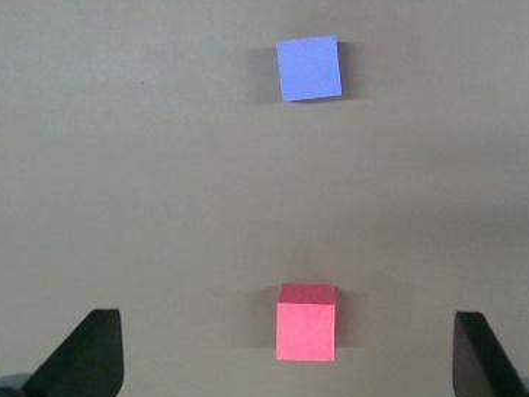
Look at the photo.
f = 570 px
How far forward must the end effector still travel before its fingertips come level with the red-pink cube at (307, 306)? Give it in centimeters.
It's 40.7 cm.
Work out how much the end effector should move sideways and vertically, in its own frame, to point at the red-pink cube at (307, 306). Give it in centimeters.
Shift 0.6 cm left and 15.5 cm down.
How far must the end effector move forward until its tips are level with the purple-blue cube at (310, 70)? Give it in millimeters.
The purple-blue cube at (310, 70) is 413 mm ahead.
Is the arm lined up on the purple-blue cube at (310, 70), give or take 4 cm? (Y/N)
N
